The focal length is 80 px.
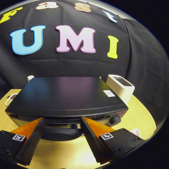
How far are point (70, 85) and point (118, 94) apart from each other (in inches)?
12.46

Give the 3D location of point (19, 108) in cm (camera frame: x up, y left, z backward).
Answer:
(-6.3, 14.1, -11.9)

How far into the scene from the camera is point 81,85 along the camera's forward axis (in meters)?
0.26

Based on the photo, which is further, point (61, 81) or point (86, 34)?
point (86, 34)

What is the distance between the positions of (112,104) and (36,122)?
179mm

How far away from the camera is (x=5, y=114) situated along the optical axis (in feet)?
0.69

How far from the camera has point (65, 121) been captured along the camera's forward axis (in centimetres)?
13.6

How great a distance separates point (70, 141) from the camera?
0.22 meters

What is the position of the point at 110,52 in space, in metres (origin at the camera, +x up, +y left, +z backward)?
(0.388, -0.314, -0.748)

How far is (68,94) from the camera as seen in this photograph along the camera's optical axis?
202 millimetres

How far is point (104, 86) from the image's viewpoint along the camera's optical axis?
0.27m

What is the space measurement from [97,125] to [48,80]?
246 mm

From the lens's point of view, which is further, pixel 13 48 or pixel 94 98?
pixel 13 48

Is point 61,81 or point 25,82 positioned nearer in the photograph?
point 61,81

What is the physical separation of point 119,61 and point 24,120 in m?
1.01

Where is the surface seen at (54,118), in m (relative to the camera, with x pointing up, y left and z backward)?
(-0.079, 0.055, -0.129)

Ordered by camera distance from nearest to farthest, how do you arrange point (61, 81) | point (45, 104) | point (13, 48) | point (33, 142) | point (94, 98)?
point (33, 142), point (45, 104), point (94, 98), point (61, 81), point (13, 48)

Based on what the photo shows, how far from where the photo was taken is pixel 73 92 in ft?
0.70

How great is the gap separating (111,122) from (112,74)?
0.79 metres

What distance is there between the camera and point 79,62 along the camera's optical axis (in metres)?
0.67

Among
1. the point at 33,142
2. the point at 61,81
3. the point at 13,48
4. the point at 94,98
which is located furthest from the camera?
the point at 13,48

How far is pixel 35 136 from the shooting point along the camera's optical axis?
0.06 metres

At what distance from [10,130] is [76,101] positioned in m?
0.34
